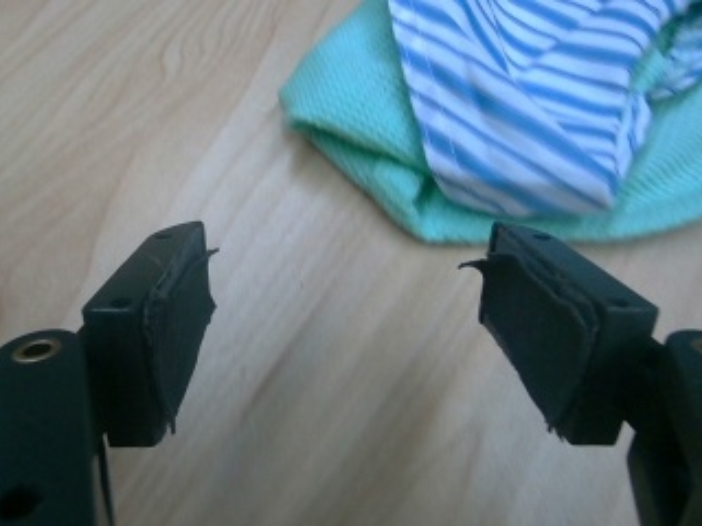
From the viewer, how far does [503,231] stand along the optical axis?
10.1cm

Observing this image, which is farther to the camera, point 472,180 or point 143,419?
point 472,180

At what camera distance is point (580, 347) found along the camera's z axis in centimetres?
7.5

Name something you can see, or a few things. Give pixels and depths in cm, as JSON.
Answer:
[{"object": "blue-striped cloth", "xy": [529, 99], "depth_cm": 13.9}, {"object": "green cloth", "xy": [376, 163], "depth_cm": 14.6}]

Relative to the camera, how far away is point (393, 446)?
12.0cm

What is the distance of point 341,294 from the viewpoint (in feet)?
0.451

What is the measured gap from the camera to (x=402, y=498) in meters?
0.115

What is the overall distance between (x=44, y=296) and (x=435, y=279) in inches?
4.53

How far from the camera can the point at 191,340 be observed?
0.297 feet

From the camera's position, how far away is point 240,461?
11.7 centimetres

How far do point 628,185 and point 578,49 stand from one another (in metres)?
0.044

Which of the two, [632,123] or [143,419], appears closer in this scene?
[143,419]

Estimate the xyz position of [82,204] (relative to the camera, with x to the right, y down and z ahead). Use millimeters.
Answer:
(-87, -19, 148)

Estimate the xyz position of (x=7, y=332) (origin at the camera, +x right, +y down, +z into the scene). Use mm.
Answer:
(-99, 20, 129)

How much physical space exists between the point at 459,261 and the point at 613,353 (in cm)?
7.1

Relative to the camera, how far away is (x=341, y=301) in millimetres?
137

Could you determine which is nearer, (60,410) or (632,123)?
(60,410)

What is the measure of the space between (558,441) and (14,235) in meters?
0.168
